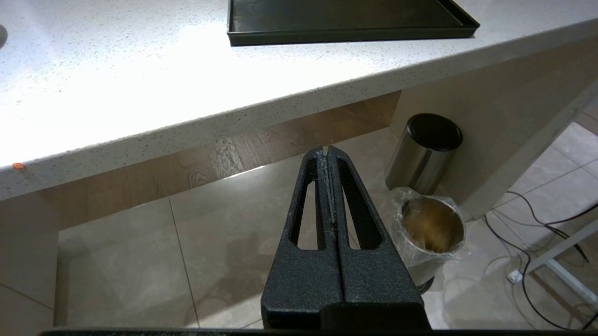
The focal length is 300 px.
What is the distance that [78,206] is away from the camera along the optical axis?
1218mm

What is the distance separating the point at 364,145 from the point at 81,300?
1.29 m

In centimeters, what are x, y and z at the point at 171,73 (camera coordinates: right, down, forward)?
(-14.1, -11.2, 33.6)

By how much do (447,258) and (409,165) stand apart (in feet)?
1.50

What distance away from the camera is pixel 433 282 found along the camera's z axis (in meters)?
1.07

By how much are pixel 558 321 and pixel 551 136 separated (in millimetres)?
623

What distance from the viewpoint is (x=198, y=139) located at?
0.32 meters

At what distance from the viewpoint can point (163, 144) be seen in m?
0.30

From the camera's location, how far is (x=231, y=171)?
4.514 feet

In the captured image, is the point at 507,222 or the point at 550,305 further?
the point at 507,222

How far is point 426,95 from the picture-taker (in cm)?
128.8

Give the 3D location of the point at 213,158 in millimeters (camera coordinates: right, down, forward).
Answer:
(-401, -68, 1424)

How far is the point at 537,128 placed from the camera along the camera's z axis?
2.923ft

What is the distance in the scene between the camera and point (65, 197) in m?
1.24

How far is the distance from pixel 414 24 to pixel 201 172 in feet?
3.68

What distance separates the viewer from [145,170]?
1362 mm

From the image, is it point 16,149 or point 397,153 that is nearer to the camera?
point 16,149

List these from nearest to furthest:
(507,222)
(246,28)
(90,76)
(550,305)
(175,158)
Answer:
(90,76)
(246,28)
(550,305)
(507,222)
(175,158)

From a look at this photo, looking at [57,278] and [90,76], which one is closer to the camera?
[90,76]

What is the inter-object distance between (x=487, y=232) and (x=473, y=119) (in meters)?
0.46

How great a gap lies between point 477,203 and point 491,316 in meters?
0.41

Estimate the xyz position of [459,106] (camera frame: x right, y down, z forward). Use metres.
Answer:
(0.608, -0.253, 1.139)

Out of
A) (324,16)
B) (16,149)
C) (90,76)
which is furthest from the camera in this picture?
(324,16)
